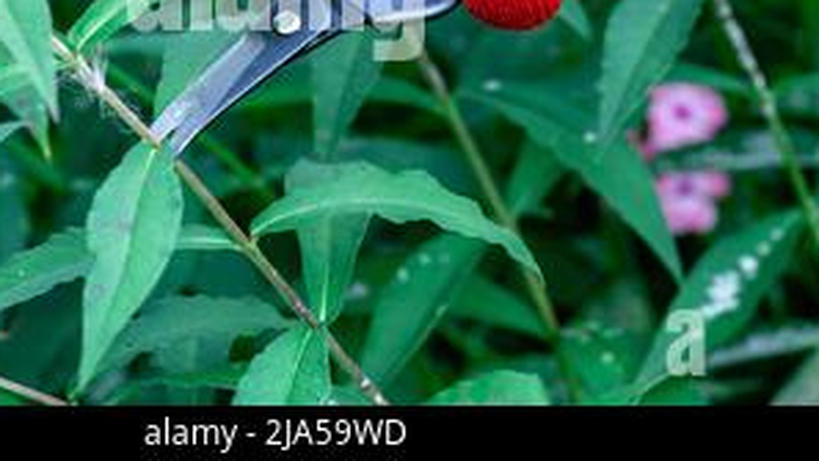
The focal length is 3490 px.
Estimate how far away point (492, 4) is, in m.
0.884
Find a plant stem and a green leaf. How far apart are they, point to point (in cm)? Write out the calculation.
Plant stem: at (142, 133), depth ≈ 83.8 cm
Green leaf: at (390, 208), depth ≈ 86.7 cm
Difference across the image ≈ 6.4 cm
Depth difference = 86.7 - 83.8 = 2.9 cm
Total distance = √(difference across the image² + depth difference²) = √(6.4² + 2.9²) = 7.0 cm
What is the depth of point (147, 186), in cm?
82.2
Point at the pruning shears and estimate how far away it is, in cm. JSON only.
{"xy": [318, 1], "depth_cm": 86.8}
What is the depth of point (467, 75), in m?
1.160
